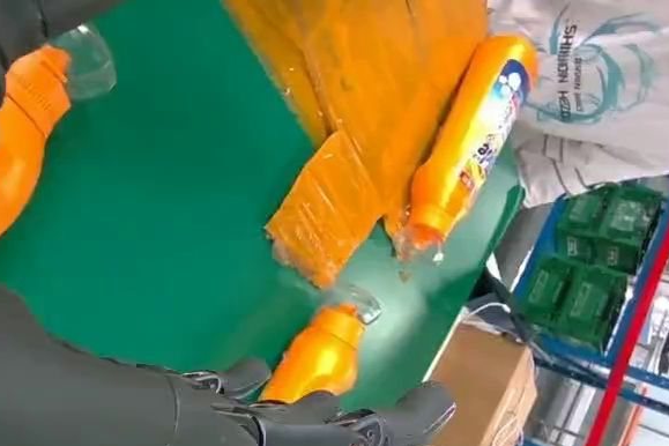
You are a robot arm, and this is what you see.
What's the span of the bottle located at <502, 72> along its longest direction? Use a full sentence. In the real world, the longest dimension of the bottle located at <502, 72> is about 27.9 centimetres.
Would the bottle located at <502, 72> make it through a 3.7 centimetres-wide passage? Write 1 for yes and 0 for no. 0
